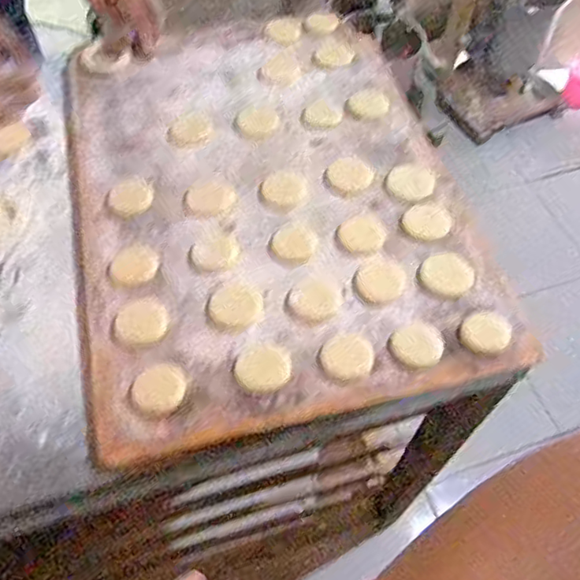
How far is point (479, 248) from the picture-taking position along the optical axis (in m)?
0.652

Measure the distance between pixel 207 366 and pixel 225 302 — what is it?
0.072m

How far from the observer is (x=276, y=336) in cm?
57.4

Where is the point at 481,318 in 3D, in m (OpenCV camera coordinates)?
(0.196, 0.029, 0.590)

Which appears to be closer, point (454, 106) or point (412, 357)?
point (412, 357)

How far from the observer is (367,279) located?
2.012ft

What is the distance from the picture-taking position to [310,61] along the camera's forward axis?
0.815 meters

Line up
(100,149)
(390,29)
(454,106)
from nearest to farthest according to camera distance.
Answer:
(100,149) → (390,29) → (454,106)

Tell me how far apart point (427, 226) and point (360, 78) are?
270mm

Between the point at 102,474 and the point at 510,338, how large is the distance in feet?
1.364

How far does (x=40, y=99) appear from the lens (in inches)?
30.34

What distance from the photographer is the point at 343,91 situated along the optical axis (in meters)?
0.781

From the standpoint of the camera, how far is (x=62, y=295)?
24.89 inches

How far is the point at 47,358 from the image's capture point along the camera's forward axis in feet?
1.940

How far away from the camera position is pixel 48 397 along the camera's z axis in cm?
56.6

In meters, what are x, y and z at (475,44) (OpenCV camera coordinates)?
(0.662, -0.876, 2.057)

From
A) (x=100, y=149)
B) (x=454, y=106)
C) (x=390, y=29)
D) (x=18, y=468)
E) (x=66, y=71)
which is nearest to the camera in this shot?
(x=18, y=468)

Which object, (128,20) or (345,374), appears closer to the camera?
(345,374)

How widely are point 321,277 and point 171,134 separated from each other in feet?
0.966

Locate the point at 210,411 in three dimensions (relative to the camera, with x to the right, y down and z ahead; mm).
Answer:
(-75, 114, 541)

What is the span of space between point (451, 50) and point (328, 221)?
1767 mm

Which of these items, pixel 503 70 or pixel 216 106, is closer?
pixel 216 106

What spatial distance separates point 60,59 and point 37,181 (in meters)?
0.200
